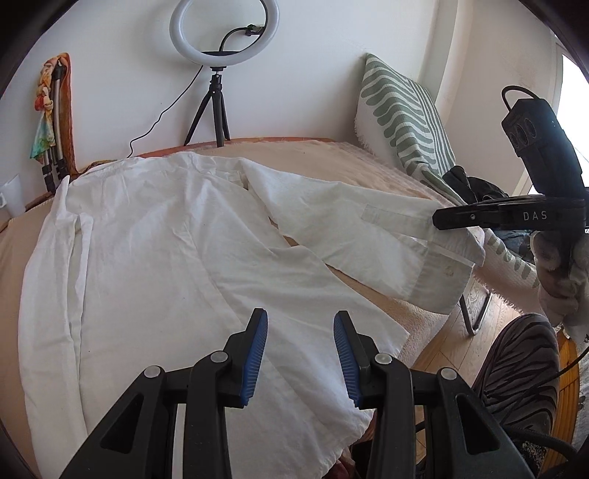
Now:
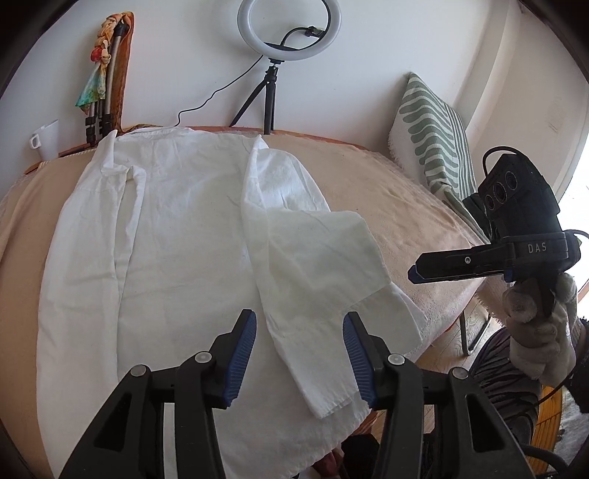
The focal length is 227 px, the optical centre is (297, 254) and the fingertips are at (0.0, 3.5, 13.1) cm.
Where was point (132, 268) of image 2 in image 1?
[85, 327]
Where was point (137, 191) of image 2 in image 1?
[82, 243]
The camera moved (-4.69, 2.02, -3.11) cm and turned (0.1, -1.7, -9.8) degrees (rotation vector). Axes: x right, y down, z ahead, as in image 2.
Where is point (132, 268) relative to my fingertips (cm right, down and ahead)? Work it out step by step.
Match in image 1: (85, 327)
Lens distortion: too large to triangulate
Depth by eye: about 16.1 cm
Right of the camera: about -14.5 cm
Down from the camera: about 1.2 cm
From the fingertips = (right, down, depth) - fingertips = (-14.5, 1.2, 16.1) - (0.0, 3.5, 13.1) = (-14.5, -2.3, 3.0) cm
Would closing now pinch that exact spot? no
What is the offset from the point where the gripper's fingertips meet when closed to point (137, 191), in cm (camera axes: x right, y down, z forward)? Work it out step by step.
Match in image 1: (82, 243)
Lens distortion: too large to triangulate
Depth by eye: about 21.7 cm
Right of the camera: about -19.4 cm
Down from the camera: about -7.6 cm
From the fingertips = (right, down, depth) - fingertips = (-19.4, -7.6, 21.7) - (0.0, 3.5, 13.1) = (-19.4, -11.1, 8.6) cm
Would closing now pinch that exact spot? no
